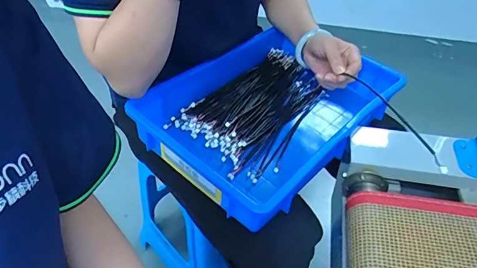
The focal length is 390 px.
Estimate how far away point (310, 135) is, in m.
0.630
